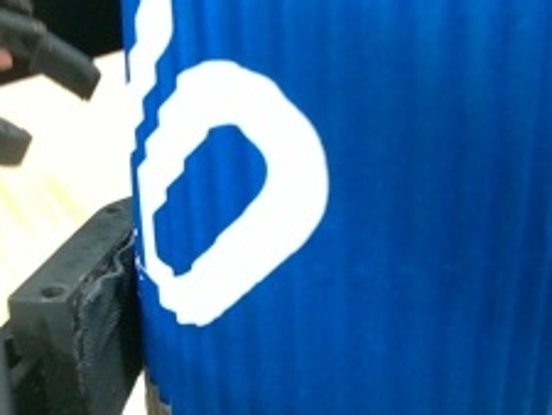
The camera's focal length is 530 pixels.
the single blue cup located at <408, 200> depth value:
2.0 in
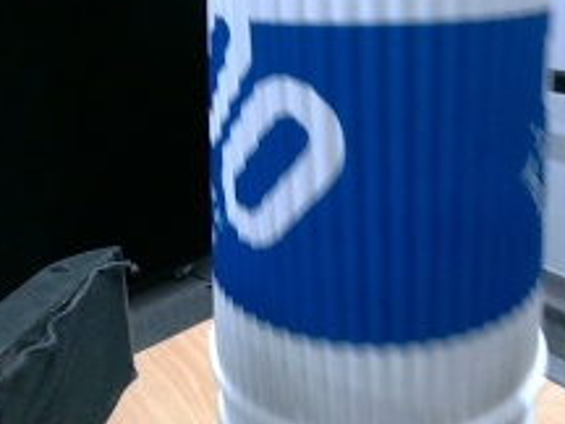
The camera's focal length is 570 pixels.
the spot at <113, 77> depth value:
51.1 in
